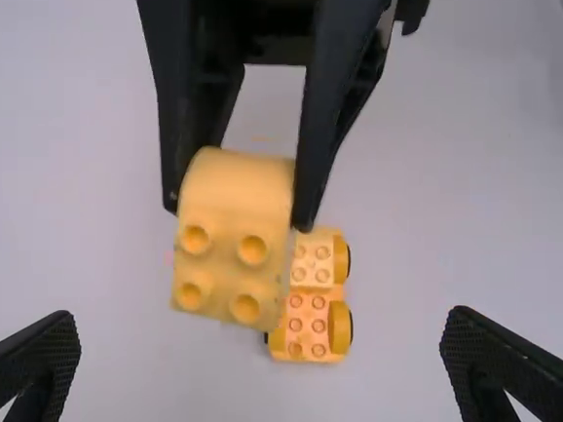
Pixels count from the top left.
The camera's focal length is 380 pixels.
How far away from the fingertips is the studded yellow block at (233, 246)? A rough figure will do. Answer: Distance is 2 centimeters.
